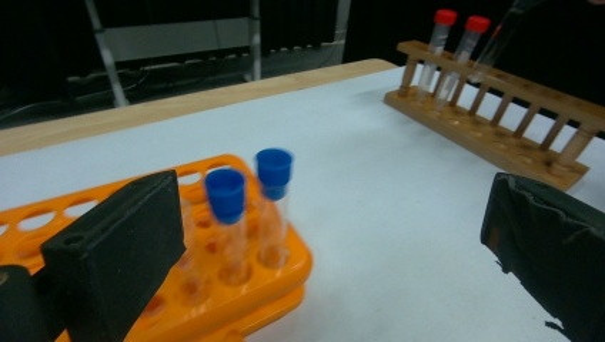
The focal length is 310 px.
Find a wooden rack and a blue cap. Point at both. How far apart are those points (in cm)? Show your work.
Wooden rack: pixel (521, 156), depth ≈ 34.5 cm
Blue cap: pixel (226, 181), depth ≈ 12.3 cm
Gap across the image ≈ 27.7 cm
Depth gap = 34.5 - 12.3 = 22.2 cm
Total distance = √(gap across the image² + depth gap²) = √(27.7² + 22.2²) = 35.5 cm
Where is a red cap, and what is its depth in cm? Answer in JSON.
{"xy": [445, 16], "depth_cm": 34.5}
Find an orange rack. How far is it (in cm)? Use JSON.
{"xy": [200, 309], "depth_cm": 14.9}
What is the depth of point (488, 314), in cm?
21.0
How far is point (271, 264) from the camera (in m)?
0.169
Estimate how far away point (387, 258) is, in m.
0.239
